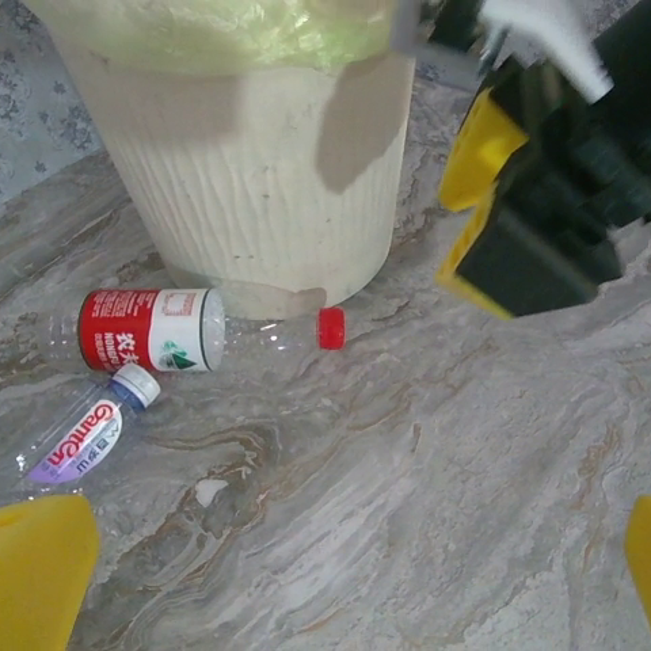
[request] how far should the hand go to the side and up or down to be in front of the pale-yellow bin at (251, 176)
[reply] Just 2.7 in to the left and 0.5 in up.
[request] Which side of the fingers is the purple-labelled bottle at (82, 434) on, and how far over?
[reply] Something like 6.8 in to the left.
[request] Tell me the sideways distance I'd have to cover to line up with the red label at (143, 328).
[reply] Roughly 6.0 in to the left.
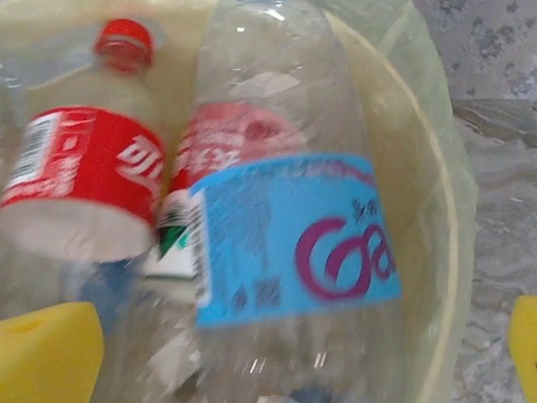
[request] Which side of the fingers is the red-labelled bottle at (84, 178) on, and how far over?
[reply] Something like 3.3 in to the left.
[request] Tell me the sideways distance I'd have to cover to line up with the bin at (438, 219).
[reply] Roughly 1.9 in to the right.
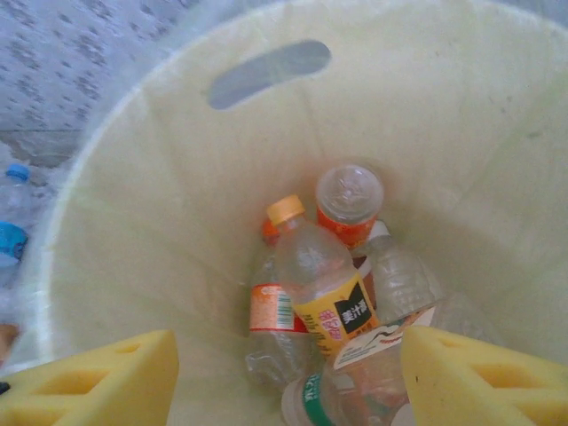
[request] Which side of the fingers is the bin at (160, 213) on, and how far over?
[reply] Something like 3.3 in to the left.
